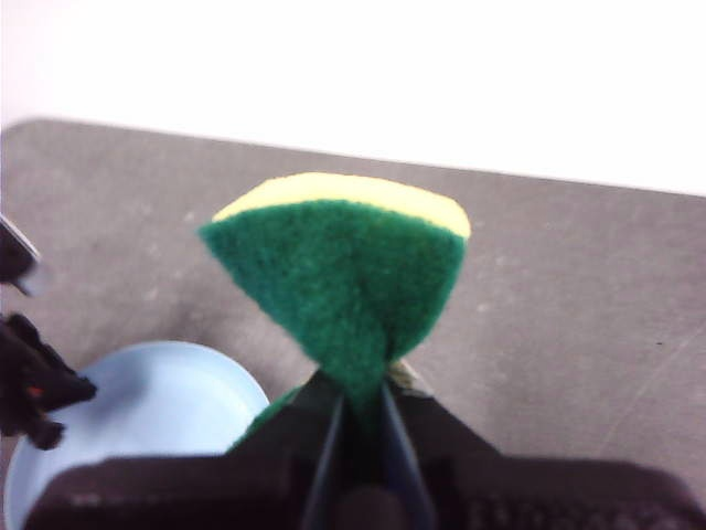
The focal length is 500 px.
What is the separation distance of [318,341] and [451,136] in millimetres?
681

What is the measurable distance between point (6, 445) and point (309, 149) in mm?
559

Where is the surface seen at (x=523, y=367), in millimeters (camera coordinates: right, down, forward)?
(166, 107, 513)

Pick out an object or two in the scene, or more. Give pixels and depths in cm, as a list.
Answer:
- cloth [343,277]: 10.3 cm

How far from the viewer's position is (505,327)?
551 millimetres

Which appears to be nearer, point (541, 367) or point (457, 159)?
point (541, 367)

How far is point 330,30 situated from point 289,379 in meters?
0.465

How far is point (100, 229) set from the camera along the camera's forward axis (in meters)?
0.685

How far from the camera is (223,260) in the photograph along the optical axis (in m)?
0.106

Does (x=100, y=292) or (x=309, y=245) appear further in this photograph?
(x=100, y=292)

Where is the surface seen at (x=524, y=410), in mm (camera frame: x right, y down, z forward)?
(156, 141, 479)

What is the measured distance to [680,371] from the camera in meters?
0.505

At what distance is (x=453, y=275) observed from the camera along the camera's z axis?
108mm

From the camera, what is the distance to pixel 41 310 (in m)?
0.582

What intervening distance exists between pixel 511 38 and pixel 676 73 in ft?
0.666

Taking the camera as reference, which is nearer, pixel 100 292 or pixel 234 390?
pixel 234 390

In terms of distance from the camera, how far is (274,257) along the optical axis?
0.103m

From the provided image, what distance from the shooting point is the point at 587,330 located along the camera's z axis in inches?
21.46
